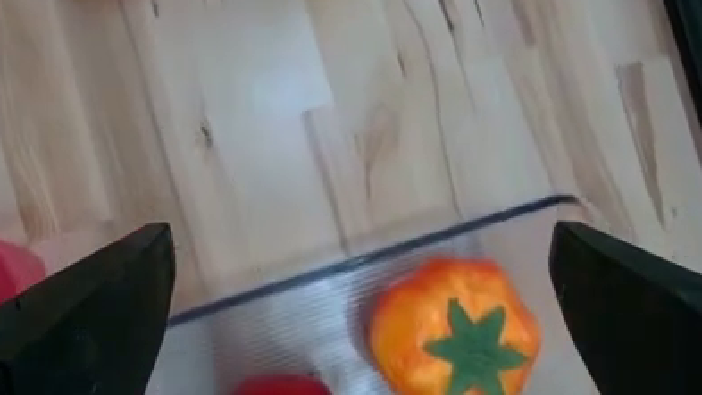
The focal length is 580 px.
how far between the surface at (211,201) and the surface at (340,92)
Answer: 0.093 m
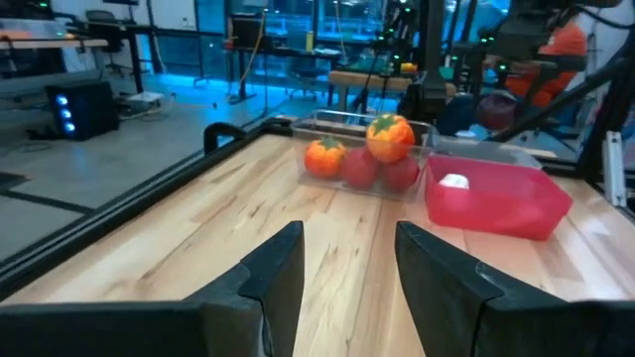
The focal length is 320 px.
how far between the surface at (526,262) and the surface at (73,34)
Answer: 3.936 m
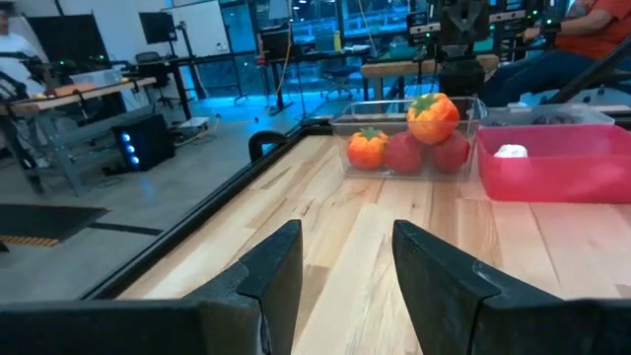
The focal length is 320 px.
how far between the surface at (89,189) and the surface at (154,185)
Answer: 0.689 m
